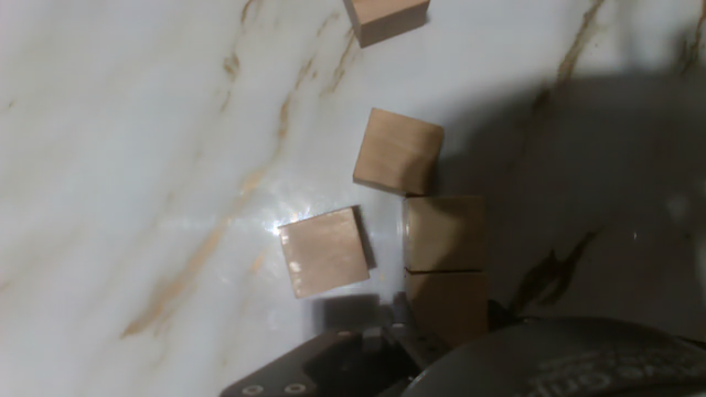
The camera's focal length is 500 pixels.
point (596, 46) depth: 0.229 m
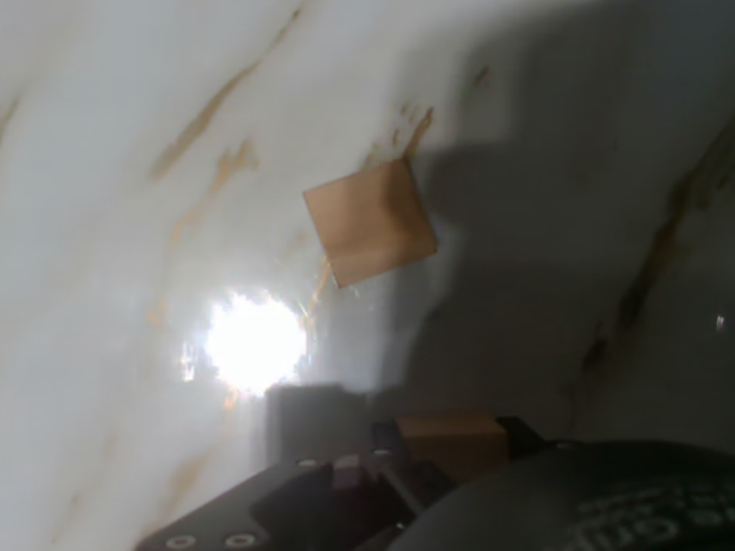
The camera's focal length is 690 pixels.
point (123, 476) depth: 0.219 m
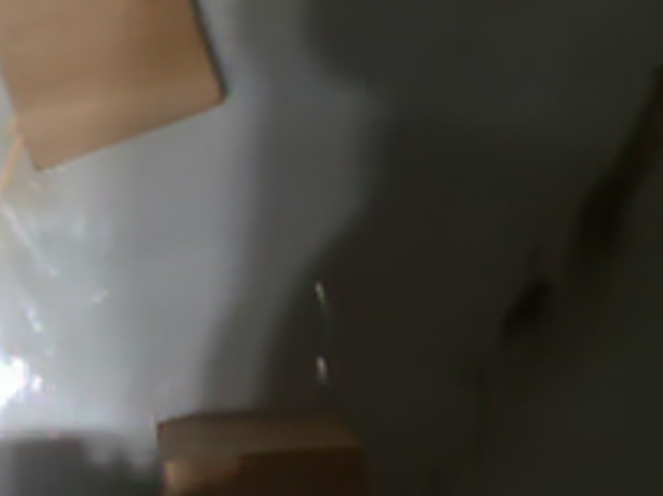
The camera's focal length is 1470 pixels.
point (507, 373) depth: 0.258 m
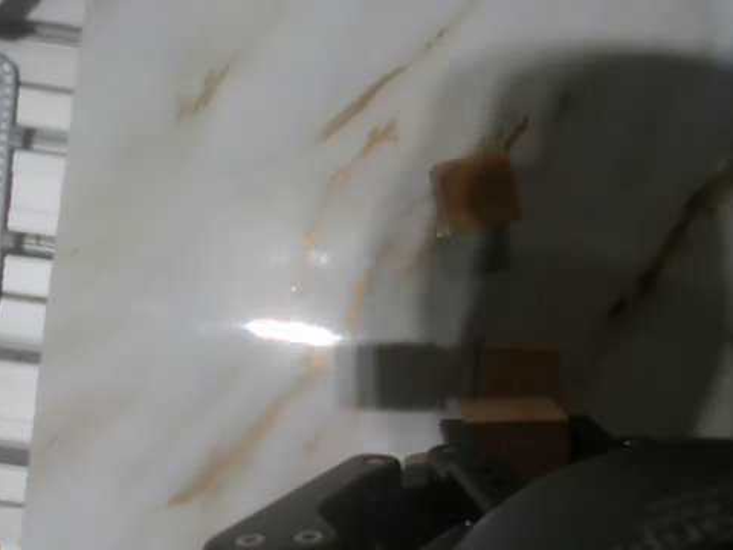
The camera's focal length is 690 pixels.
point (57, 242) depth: 0.307 m
